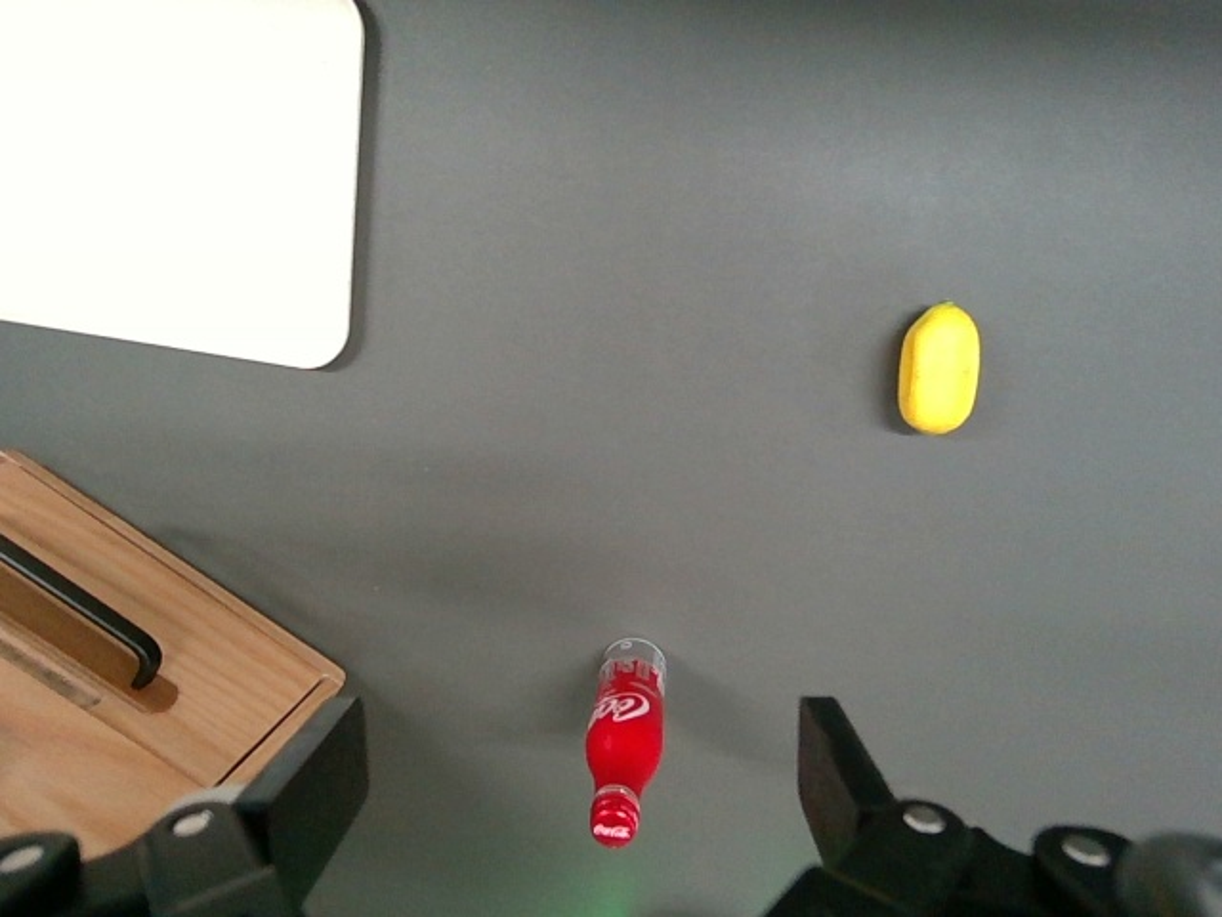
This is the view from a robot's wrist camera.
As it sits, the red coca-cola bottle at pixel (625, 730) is 18.4 cm tall.
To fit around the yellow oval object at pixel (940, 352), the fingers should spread 4.7 cm.
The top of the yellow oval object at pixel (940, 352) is 5.5 cm above the tabletop.
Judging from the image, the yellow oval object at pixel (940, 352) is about 8.5 cm long.
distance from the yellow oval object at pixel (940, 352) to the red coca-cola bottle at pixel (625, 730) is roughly 31.9 cm
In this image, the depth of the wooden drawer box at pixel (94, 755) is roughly 44.2 cm.
